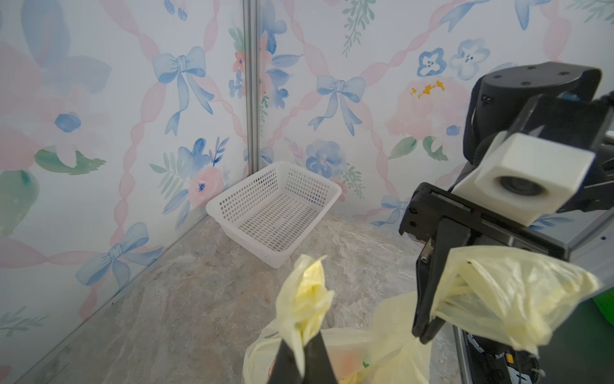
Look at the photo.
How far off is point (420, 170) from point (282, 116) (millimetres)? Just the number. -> 472
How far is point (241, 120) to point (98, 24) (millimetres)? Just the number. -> 410
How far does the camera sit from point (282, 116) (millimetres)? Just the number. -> 736
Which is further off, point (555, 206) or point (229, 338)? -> point (229, 338)
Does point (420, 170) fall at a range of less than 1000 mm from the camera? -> yes
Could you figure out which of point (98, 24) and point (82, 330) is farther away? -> point (82, 330)
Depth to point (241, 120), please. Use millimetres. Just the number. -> 730
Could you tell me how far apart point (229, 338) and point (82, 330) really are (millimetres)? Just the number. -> 277
